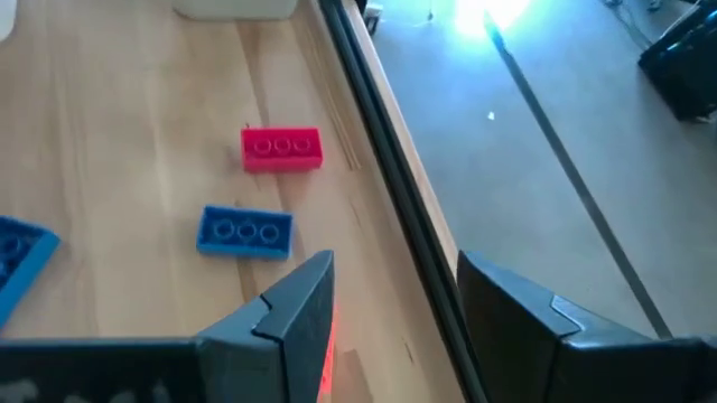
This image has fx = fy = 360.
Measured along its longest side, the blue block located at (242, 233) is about 6.5 cm.
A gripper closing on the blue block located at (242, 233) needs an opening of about 3.4 cm.
